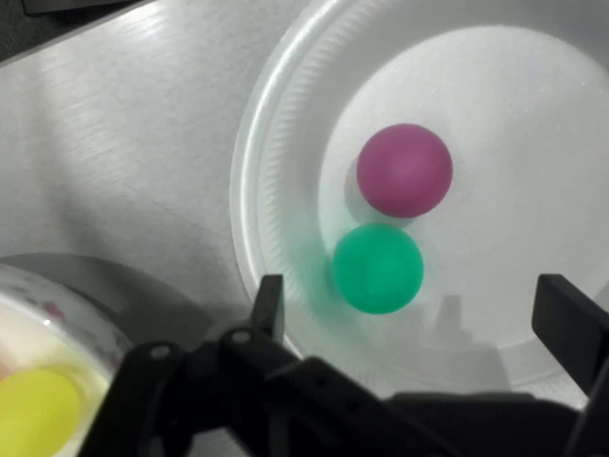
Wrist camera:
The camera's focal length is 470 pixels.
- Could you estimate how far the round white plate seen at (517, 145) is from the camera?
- 217 millimeters from the camera.
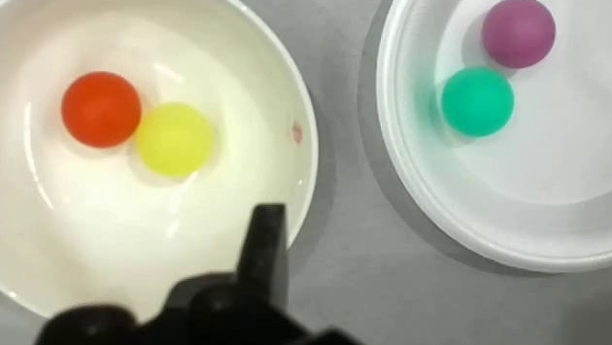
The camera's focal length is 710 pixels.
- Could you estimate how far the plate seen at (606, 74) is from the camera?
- 416 millimeters from the camera.
